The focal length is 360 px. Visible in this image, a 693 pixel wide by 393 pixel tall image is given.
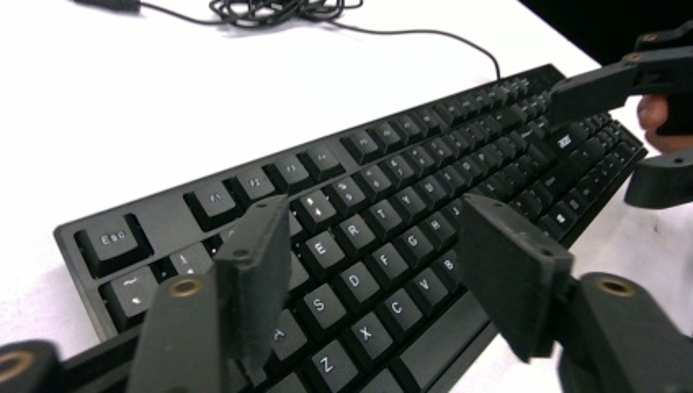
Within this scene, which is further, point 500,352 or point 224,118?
point 224,118

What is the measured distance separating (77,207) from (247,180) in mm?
70

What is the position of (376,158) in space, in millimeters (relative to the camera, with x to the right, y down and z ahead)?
(17, -21, 196)

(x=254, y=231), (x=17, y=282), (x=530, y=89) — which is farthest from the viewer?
(x=530, y=89)

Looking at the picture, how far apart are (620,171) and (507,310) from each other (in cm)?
28.2

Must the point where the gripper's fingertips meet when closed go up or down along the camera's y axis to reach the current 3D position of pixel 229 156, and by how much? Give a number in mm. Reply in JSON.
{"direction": "up", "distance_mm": 29}

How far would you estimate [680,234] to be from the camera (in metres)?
0.297

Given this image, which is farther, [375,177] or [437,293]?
[375,177]

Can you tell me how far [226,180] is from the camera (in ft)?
0.505

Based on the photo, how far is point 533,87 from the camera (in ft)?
1.042

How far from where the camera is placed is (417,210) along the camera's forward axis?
0.590 ft

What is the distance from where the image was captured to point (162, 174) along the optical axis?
16.7 cm

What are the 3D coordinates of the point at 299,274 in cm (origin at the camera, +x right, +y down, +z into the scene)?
(-1.8, 3.0, 13.9)

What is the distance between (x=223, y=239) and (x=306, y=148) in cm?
6.5

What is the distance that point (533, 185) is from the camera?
230 millimetres

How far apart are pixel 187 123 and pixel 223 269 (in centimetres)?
14.5

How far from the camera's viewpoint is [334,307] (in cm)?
13.7

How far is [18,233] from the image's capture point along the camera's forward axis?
0.133 m

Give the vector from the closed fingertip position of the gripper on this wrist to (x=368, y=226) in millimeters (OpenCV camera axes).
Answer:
(1, 7, 56)

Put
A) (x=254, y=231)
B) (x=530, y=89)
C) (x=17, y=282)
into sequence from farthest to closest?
(x=530, y=89) → (x=17, y=282) → (x=254, y=231)

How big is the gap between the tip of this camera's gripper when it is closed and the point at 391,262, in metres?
0.050

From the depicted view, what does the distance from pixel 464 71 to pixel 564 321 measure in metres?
0.308

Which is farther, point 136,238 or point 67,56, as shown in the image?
point 67,56

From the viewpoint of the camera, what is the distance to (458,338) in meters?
0.151

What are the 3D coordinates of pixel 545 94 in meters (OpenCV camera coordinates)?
(0.177, -0.092, 0.315)

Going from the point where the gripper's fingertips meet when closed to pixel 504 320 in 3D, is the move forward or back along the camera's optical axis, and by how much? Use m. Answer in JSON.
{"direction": "back", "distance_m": 0.032}

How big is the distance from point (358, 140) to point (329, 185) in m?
0.037
